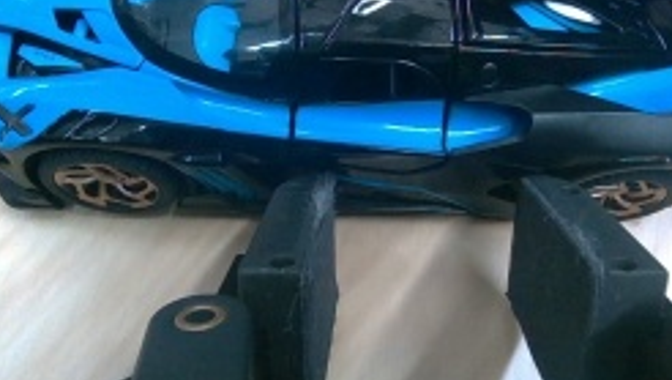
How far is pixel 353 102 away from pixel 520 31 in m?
0.028

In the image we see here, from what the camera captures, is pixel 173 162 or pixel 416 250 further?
pixel 416 250

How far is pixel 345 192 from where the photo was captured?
0.098 m

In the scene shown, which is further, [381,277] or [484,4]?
[381,277]

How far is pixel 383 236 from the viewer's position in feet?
0.377

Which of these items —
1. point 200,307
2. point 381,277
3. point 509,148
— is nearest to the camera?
point 200,307

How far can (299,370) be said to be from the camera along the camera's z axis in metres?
0.070

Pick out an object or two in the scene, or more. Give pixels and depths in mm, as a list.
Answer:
- car (381, 39): 87 mm

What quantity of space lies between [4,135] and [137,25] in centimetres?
2.5

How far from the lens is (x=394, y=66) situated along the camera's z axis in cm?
8.8

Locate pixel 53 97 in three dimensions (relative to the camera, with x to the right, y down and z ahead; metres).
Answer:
(-0.041, -0.013, 0.088)

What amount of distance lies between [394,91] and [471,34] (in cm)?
1.4

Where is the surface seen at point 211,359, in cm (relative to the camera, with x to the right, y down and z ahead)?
(-1.3, 1.7, 6.1)

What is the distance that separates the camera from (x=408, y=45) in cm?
8.7

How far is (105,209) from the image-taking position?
0.371ft

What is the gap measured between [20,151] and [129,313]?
0.035 m

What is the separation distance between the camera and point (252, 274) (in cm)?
6.8

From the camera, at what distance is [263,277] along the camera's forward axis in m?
0.068
